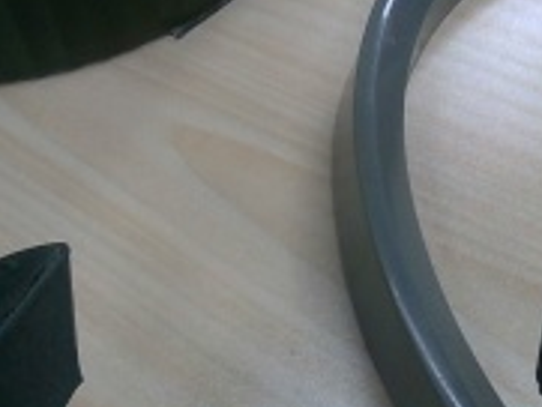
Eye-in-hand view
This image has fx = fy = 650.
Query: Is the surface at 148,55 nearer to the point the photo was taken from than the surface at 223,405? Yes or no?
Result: No.
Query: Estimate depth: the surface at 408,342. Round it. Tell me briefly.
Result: Maybe 12 centimetres.
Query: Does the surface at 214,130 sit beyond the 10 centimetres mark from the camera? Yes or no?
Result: Yes.
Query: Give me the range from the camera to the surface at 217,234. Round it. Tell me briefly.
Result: It's 15 centimetres away.
